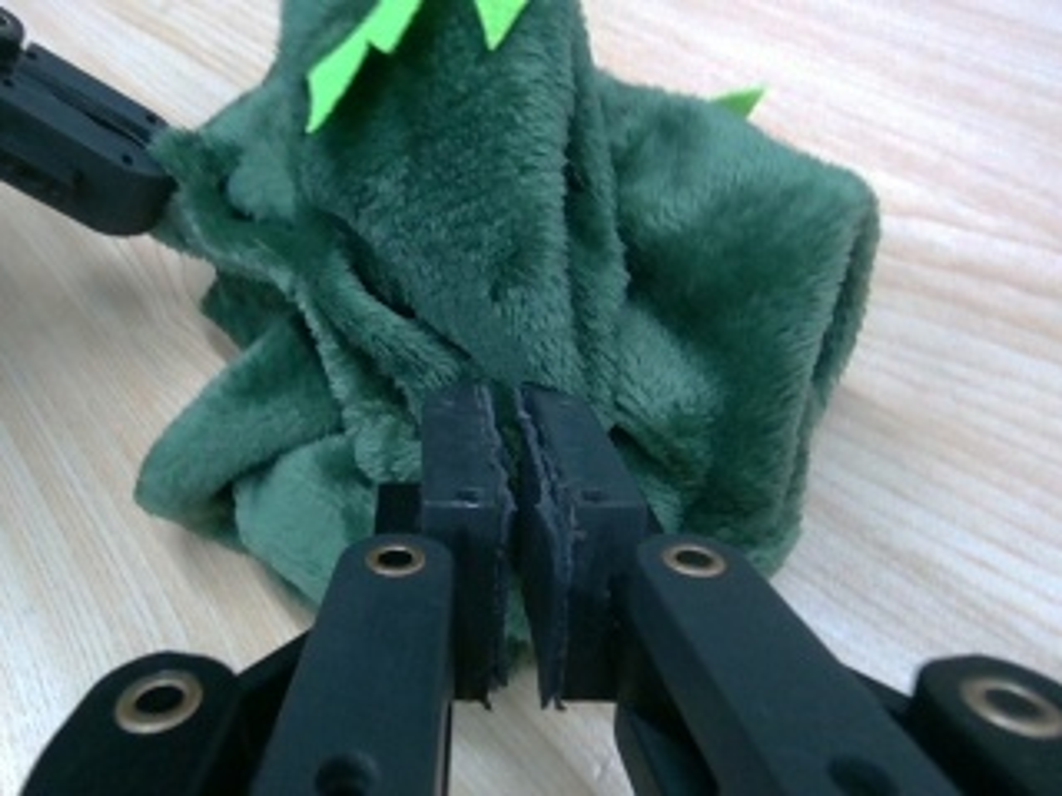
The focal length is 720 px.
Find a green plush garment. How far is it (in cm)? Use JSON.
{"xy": [532, 223], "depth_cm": 11.9}
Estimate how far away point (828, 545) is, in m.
0.138
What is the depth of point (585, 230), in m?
0.123
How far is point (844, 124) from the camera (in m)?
0.194
